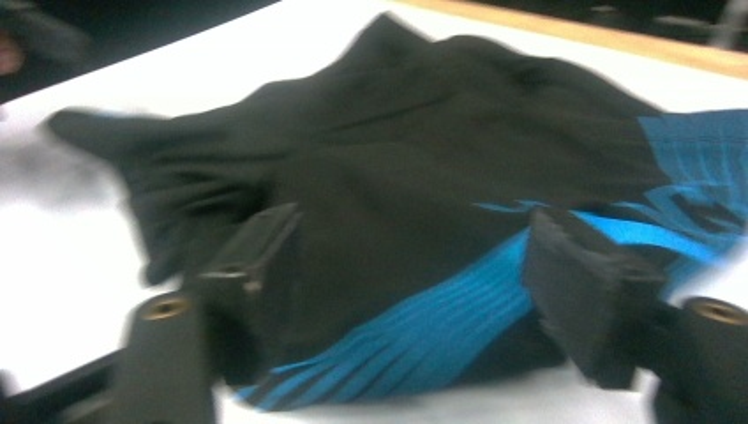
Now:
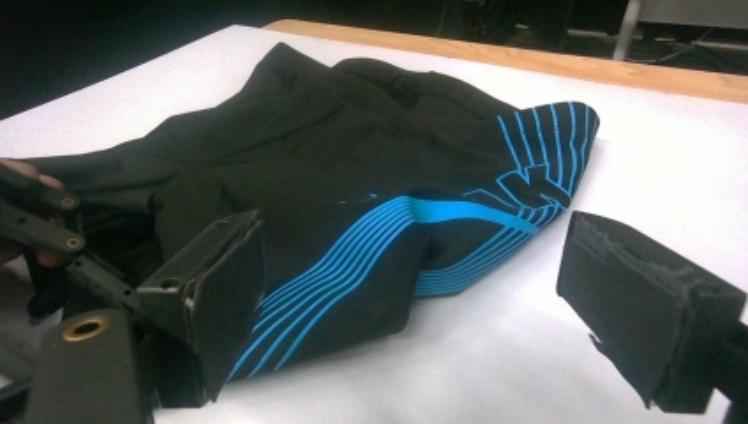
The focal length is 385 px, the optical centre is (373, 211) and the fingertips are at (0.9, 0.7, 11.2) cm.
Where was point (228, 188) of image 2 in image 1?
[344, 171]
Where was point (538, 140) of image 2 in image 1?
[698, 151]
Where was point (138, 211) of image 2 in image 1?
[247, 187]
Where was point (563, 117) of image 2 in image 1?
[731, 127]
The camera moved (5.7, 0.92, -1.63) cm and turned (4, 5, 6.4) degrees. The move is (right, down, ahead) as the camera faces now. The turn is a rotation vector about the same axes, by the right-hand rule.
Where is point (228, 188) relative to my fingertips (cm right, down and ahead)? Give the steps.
Match in image 1: (344, 171)
Lens distortion: small
Without the rotation = (344, 171) rotated by (-4, -5, -6.4) degrees = (307, 203)
Parallax in x = 307 - 228 = 79 px
Pixels from centre = 307 - 373 = -66 px
Depth = (focal length · move right - pixels from centre · move ahead) / parallax = (385 · 5.7 - (-66) · (-1.63)) / 79 = (2194.5 - 107.58) / 79 = 2086.92 / 79 = 26.4 cm
Right of the camera = (x - centre x) · depth / focal length = (228 - 373) · 26.4 / 385 = -9.9 cm
Down from the camera = (y - centre y) · depth / focal length = (188 - 211) · 26.4 / 385 = -1.6 cm
Offset = (right, down, depth) - fingertips = (-9.9, -1.6, 26.4) - (0.9, 0.7, 11.2) = (-10.8, -2.3, 15.2) cm
Would closing now pinch that exact spot? no
